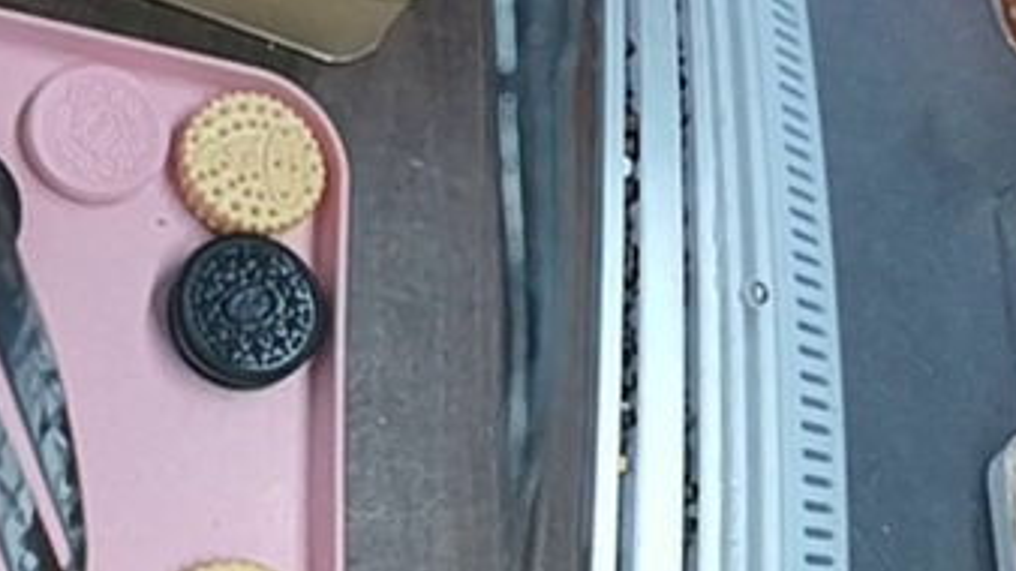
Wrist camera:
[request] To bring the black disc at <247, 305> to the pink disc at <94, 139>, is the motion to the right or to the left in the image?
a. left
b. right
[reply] a.
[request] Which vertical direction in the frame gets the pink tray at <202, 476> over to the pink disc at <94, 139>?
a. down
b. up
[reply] b.
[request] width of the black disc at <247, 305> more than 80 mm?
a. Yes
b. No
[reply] b.
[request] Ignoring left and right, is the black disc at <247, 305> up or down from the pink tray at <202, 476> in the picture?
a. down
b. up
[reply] b.
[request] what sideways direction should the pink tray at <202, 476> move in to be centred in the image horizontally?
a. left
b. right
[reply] b.
